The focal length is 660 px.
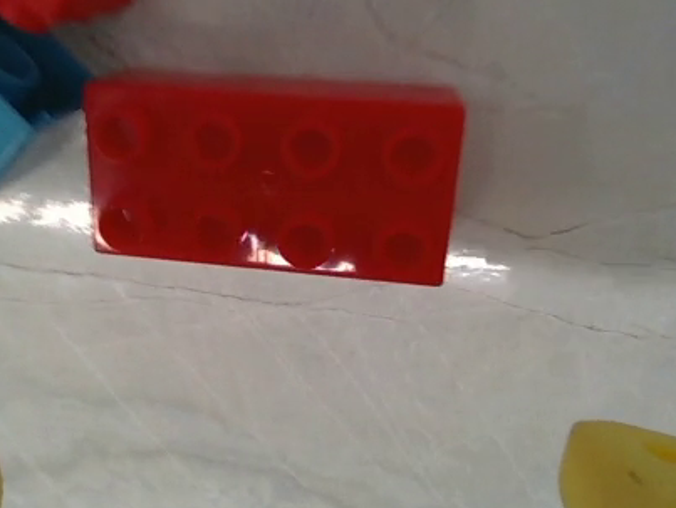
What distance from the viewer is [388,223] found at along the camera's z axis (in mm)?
111

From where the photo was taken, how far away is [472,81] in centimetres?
12.0

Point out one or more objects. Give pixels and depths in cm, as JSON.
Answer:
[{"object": "flat red lego", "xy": [275, 180], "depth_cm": 10.9}]

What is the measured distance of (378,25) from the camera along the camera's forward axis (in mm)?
117

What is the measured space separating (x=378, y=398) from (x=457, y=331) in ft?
0.078

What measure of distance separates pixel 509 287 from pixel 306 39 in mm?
63

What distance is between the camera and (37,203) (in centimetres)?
13.5

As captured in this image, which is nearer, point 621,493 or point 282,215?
point 621,493

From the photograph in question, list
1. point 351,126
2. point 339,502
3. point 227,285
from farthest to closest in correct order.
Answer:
point 339,502
point 227,285
point 351,126

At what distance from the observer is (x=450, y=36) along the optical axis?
0.383 feet

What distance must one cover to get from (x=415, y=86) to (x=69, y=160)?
0.071 meters

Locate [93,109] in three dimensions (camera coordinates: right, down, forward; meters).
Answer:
(-0.040, -0.024, 0.104)

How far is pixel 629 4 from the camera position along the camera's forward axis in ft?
0.370

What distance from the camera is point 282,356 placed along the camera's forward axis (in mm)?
147

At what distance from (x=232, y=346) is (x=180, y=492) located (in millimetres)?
46

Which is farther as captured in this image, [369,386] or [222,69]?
[369,386]

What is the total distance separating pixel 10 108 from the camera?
3.79 inches

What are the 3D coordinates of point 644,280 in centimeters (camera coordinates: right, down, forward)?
(5.9, 0.5, 13.3)
